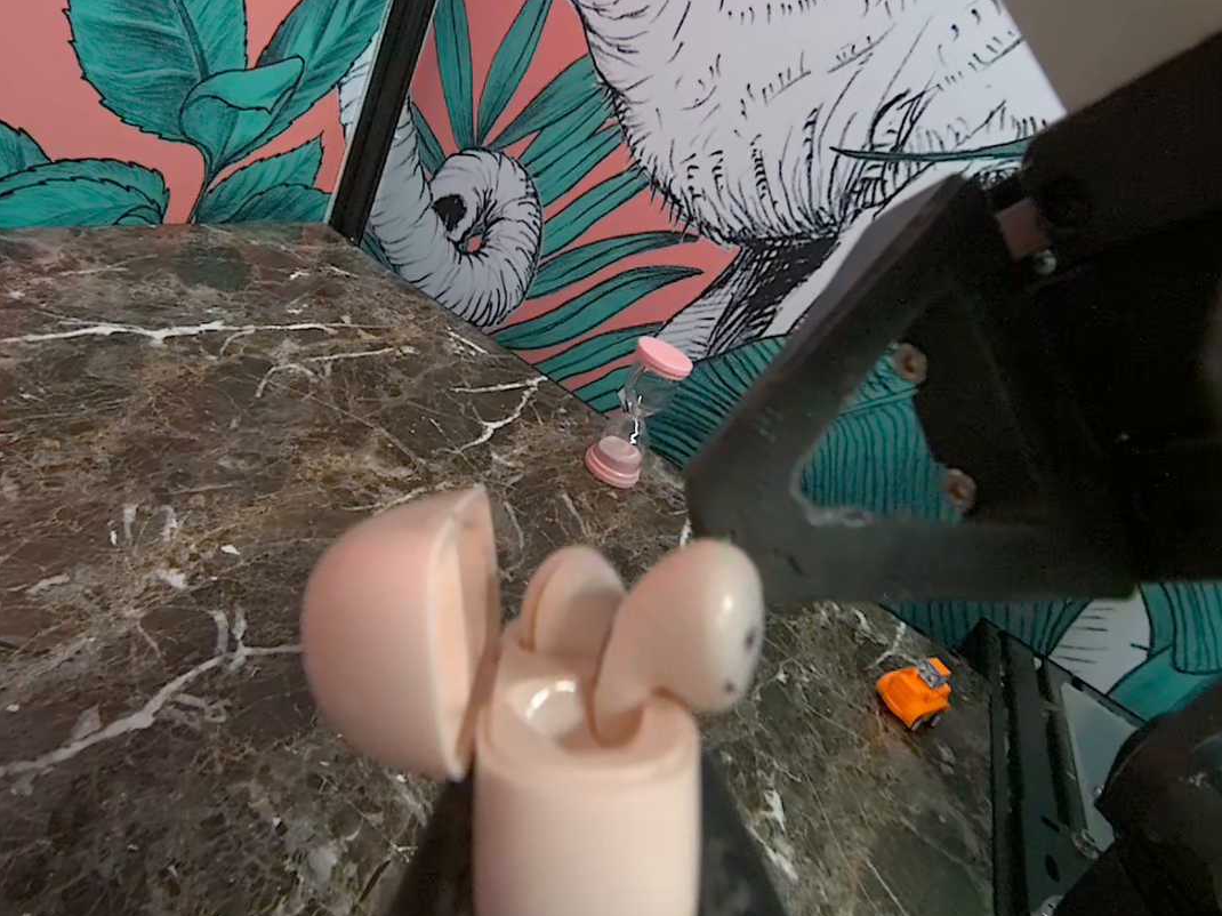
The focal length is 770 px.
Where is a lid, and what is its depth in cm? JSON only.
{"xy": [407, 588], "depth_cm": 7.1}
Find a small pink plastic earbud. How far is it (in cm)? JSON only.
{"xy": [681, 650], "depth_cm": 7.5}
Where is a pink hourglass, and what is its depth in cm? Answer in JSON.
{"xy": [657, 369], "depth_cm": 54.9}
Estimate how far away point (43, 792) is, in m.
0.25
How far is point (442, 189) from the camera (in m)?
0.83
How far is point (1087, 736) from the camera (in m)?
0.55
